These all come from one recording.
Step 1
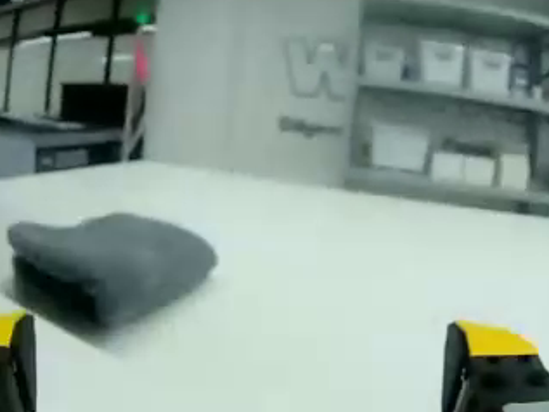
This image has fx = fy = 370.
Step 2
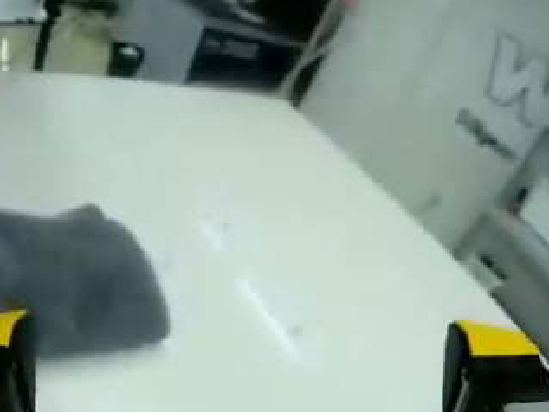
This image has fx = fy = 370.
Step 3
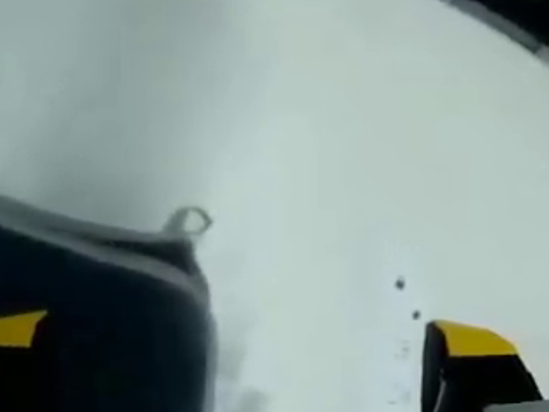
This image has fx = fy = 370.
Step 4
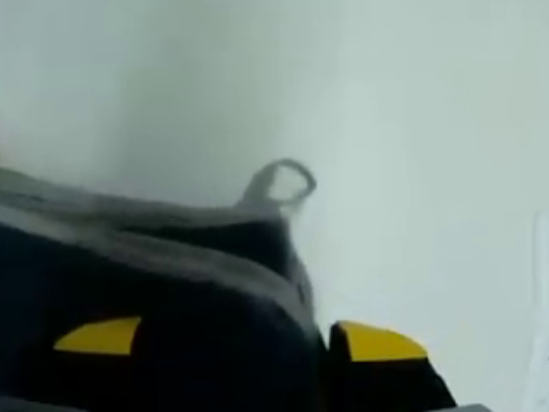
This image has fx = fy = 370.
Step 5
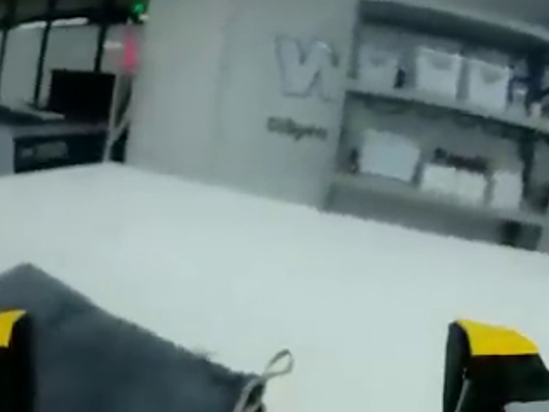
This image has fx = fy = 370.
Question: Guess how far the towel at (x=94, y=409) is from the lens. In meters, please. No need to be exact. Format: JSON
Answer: {"value_m": 0.2}

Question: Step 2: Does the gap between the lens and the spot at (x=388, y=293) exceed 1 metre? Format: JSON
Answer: {"value": false}

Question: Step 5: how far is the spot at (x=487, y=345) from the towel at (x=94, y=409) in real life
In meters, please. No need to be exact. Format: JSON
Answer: {"value_m": 0.3}

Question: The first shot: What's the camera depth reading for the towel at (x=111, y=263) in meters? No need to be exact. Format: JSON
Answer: {"value_m": 0.3}

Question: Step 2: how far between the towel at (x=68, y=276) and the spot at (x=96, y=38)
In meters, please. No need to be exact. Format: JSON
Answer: {"value_m": 3.2}

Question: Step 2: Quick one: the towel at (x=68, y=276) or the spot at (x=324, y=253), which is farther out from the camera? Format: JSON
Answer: {"value": "spot at (x=324, y=253)"}

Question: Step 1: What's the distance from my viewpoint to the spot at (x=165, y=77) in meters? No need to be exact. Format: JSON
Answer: {"value_m": 2.9}

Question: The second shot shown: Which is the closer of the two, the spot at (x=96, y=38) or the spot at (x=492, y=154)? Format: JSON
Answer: {"value": "spot at (x=492, y=154)"}

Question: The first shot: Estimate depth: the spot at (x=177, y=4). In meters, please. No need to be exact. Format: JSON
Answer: {"value_m": 2.7}

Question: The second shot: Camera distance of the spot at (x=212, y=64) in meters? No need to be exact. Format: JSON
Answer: {"value_m": 2.4}

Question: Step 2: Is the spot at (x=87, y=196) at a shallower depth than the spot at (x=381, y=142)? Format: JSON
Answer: {"value": true}

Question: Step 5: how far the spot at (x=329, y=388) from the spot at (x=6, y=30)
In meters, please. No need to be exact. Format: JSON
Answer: {"value_m": 5.4}

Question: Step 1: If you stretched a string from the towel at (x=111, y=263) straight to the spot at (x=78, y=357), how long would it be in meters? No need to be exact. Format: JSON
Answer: {"value_m": 0.1}

